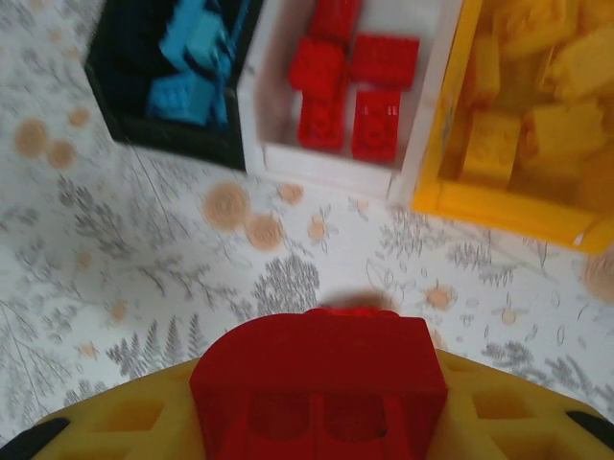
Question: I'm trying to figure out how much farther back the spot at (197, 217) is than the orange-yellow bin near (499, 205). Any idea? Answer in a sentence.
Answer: The spot at (197, 217) is 8.4 centimeters farther back.

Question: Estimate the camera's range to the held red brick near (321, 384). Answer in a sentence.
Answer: I'd say 6.9 centimeters.

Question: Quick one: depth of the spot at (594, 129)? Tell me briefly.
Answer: Approximately 23.4 centimeters.

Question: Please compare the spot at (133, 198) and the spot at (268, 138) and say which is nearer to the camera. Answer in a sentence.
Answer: That's the spot at (268, 138).

